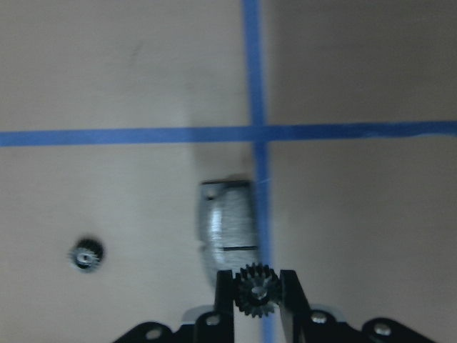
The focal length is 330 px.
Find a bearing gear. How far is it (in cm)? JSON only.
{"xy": [258, 286], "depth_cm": 14.3}
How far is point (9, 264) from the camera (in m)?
0.25
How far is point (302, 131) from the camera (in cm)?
20.8
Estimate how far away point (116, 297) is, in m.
0.25
